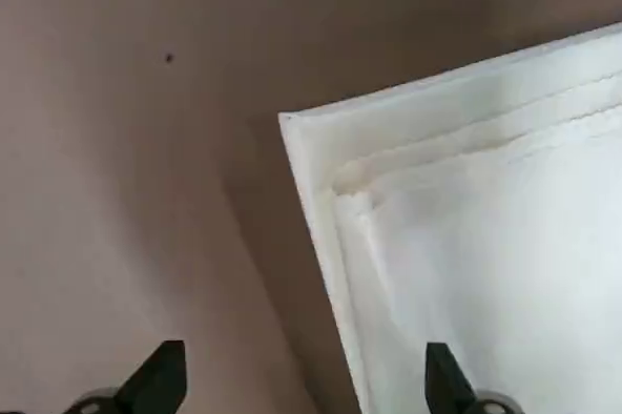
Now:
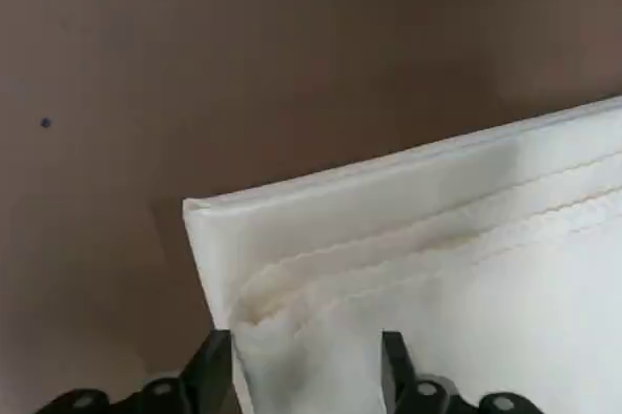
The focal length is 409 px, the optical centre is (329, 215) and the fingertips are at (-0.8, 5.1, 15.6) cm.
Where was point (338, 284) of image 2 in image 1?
[403, 177]
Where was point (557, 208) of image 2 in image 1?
[580, 117]
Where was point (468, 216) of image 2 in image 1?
[506, 123]
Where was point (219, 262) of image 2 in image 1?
[308, 161]
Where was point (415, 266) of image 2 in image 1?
[464, 163]
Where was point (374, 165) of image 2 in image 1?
[429, 82]
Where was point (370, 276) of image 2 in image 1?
[428, 171]
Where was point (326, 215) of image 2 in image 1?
[391, 123]
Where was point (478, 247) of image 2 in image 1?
[515, 148]
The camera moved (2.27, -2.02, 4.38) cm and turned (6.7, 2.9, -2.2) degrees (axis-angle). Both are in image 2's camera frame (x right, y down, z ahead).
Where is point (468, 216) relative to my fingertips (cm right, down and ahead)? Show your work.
Same point in image 1: (506, 123)
Lens distortion: small
Without the rotation = (506, 123) rotated by (-6.7, -2.9, 2.2) degrees = (481, 180)
Parallax in y = 180 - 216 = -36 px
Pixels from centre = 180 - 215 = -35 px
Depth = (focal length * move down - pixels from centre * move ahead) / parallax = (409 * (-2.02) - (-35) * 4.38) / (-36) = (-826.18 - (-153.3)) / (-36) = -672.88 / (-36) = 18.7 cm
Right of the camera = (x - centre x) * depth / focal length = (468 - 329) * 18.7 / 409 = 6.4 cm
Down from the camera = (y - centre y) * depth / focal length = (216 - 215) * 18.7 / 409 = 0.0 cm
From the fingertips = (right, down, depth) - fingertips = (6.4, 0.0, 18.7) - (-0.8, 5.1, 15.6) = (7.2, -5.1, 3.1) cm
Between the fingers? no
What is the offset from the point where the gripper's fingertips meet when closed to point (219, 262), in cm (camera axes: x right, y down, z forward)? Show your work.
Same point in image 1: (308, 161)
Lens distortion: small
Without the rotation = (308, 161) rotated by (-6.7, -2.9, 2.2) degrees = (289, 208)
Parallax in x = 289 - 219 = 70 px
Pixels from centre = 289 - 329 = -40 px
Depth = (focal length * move right - pixels from centre * move ahead) / parallax = (409 * 2.27 - (-40) * 4.38) / 70 = (928.43 - (-175.2)) / 70 = 1103.63 / 70 = 15.8 cm
Right of the camera = (x - centre x) * depth / focal length = (219 - 329) * 15.8 / 409 = -4.2 cm
Down from the camera = (y - centre y) * depth / focal length = (262 - 215) * 15.8 / 409 = 1.8 cm
From the fingertips = (right, down, depth) - fingertips = (-4.2, 1.8, 15.8) - (-0.8, 5.1, 15.6) = (-3.4, -3.3, 0.2) cm
Between the fingers? no
